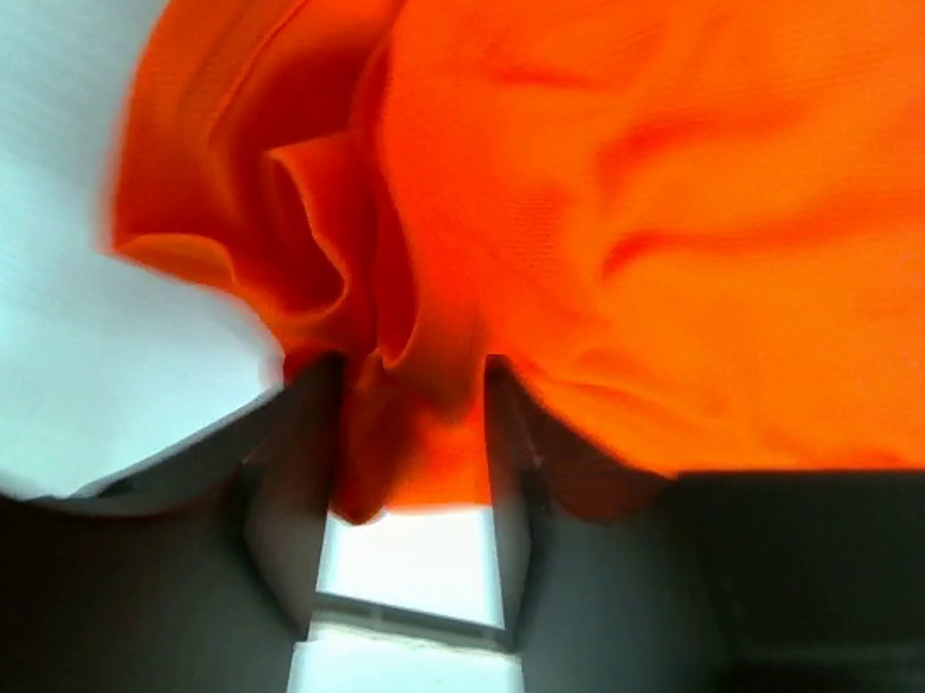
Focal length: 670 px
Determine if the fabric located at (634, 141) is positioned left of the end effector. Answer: no
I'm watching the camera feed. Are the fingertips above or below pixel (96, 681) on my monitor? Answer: above
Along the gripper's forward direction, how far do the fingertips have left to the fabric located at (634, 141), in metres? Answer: 0.04 metres
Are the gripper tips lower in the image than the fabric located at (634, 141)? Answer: yes
